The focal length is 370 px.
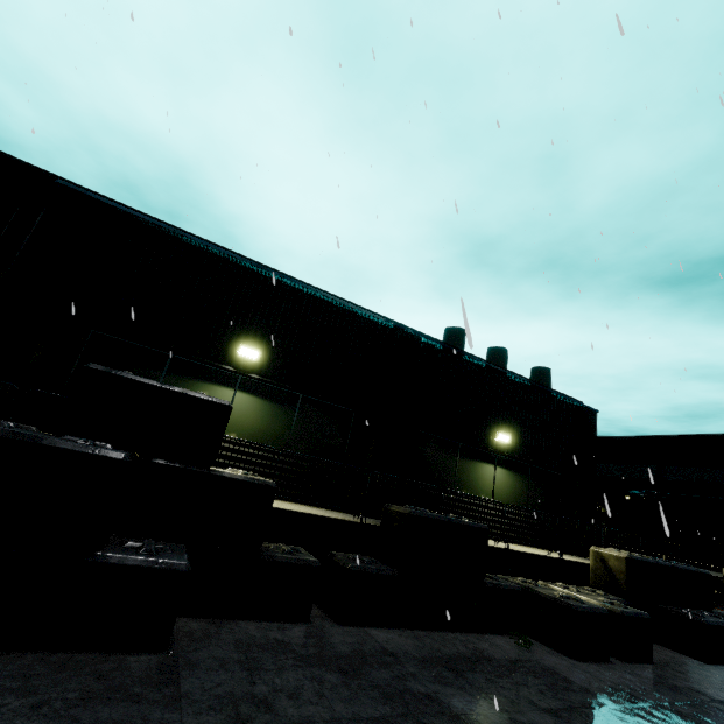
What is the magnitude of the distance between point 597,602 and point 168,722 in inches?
324

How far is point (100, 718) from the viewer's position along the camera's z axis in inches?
109

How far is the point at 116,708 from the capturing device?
115 inches

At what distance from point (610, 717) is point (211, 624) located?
5101 millimetres

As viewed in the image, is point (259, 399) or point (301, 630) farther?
point (259, 399)

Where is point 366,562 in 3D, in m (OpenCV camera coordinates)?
(0.08, 3.48, 6.35)

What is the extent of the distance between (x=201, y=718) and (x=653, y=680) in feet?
24.5

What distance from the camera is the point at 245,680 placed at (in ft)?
12.1

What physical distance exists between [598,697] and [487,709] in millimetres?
2198

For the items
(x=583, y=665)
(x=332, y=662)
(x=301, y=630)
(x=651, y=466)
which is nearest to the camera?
(x=332, y=662)

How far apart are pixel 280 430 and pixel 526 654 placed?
620 cm

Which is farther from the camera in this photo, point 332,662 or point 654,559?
point 654,559

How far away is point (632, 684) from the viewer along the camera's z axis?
585 centimetres

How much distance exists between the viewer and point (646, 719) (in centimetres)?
473

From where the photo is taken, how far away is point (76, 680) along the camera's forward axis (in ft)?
10.3

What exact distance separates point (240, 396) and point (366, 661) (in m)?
5.57

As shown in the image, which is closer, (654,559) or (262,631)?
(262,631)

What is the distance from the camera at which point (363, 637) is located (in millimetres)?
5419

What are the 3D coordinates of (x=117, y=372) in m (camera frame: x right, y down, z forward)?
(-3.34, 0.18, 5.08)

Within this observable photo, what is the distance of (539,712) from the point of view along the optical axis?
14.1 ft

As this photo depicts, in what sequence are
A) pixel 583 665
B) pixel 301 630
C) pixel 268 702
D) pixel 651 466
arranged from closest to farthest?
1. pixel 268 702
2. pixel 301 630
3. pixel 583 665
4. pixel 651 466

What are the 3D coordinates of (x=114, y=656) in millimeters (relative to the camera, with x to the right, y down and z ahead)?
(-2403, 2895, 3601)

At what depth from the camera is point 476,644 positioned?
6.16 meters
